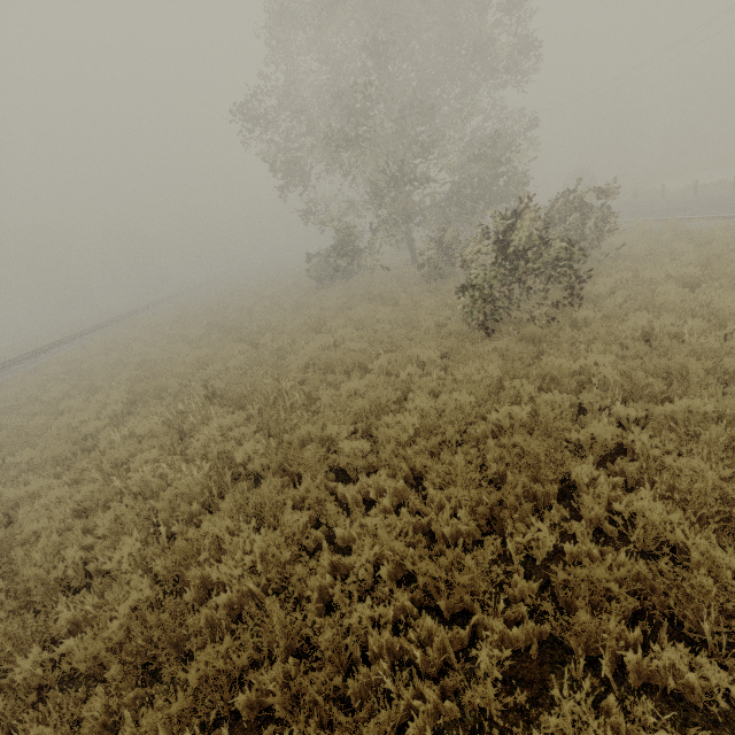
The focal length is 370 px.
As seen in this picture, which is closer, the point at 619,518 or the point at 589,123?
the point at 619,518

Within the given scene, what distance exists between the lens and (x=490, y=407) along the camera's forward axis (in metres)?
6.43

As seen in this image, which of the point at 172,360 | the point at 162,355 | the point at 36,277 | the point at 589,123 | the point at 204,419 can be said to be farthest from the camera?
the point at 589,123

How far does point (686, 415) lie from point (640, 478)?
1201 mm

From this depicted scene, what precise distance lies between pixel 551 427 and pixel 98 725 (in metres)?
6.17

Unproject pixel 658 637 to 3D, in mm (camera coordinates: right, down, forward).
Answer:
(2372, 2204, 2994)

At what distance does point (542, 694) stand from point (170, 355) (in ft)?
55.8

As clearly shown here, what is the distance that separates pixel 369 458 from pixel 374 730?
3514 millimetres

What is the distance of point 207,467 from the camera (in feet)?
21.0

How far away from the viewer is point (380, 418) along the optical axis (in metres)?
7.16

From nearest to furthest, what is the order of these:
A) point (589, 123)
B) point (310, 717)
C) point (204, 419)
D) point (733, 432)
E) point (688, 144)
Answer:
point (310, 717) → point (733, 432) → point (204, 419) → point (688, 144) → point (589, 123)

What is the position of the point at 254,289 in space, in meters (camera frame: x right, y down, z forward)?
(-9.61, -6.59, 31.23)

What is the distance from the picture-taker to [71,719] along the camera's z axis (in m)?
3.43

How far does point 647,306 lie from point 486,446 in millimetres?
6701

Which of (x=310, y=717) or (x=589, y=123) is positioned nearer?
(x=310, y=717)

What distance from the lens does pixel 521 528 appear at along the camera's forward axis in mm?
4102

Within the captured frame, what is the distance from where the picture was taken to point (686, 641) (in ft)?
10.1

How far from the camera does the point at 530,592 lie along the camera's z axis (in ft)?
12.1

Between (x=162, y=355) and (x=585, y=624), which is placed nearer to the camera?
(x=585, y=624)

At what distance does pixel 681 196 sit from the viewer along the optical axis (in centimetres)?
2523

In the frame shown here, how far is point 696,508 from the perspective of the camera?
384 centimetres
